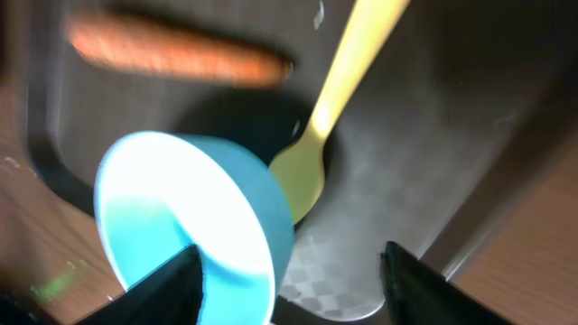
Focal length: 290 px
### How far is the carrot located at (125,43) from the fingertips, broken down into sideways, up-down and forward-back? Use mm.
90 millimeters to the left / 63 millimeters up / 101 millimeters forward

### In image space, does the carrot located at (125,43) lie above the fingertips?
yes

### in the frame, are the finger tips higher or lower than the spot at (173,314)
higher

